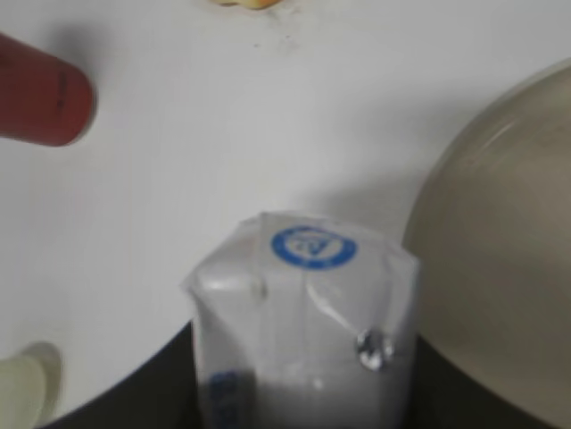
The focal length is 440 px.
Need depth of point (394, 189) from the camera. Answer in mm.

210 millimetres

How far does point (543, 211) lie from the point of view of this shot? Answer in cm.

18.6 centimetres

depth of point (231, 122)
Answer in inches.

9.6 inches

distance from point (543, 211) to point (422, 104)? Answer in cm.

7.1 centimetres

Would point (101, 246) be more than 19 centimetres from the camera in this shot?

Yes

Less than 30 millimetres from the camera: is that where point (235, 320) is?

No

